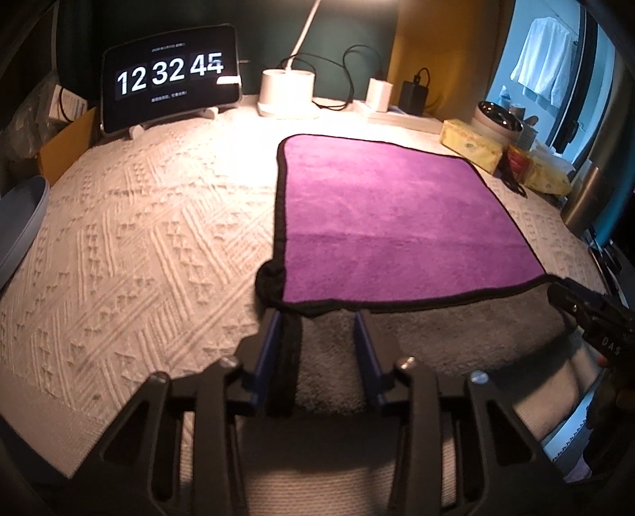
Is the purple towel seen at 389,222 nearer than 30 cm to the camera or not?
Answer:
Yes.
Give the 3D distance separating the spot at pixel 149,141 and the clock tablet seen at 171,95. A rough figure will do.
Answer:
10 cm.
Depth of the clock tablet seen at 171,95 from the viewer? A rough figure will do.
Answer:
28 cm.
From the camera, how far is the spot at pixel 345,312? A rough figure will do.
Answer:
13 cm.
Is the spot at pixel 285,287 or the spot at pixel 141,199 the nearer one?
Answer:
The spot at pixel 285,287.
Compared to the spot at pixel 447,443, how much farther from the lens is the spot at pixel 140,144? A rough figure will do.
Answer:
16 cm.
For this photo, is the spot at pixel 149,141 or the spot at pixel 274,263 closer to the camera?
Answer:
The spot at pixel 274,263.
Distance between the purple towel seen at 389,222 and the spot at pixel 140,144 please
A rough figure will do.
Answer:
34 cm.
